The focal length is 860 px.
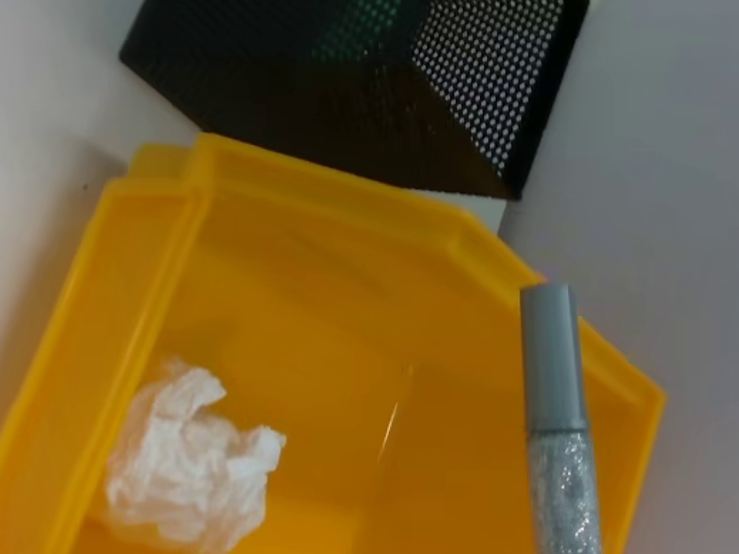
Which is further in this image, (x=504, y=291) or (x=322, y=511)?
(x=322, y=511)

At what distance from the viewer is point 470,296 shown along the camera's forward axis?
0.248 m

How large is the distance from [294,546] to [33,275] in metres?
0.170

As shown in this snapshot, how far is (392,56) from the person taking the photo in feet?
0.670

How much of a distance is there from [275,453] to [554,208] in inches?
9.58

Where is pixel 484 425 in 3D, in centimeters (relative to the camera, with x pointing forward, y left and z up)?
(38.3, -5.1, -6.6)

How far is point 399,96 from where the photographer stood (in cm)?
21.8

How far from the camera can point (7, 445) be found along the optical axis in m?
0.221

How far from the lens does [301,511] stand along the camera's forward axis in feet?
1.187

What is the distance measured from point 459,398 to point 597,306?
0.085 m

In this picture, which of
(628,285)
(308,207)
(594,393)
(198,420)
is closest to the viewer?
(308,207)

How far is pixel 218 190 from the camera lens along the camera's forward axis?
22.3 centimetres

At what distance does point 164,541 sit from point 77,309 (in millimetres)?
77

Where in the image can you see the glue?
(556, 474)

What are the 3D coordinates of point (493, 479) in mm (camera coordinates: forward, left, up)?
(373, -54, -88)

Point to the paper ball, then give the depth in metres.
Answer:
[184,460], 0.246 metres

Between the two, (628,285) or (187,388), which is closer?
(187,388)

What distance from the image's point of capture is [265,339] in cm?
32.8

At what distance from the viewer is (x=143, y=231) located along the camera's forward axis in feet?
0.736
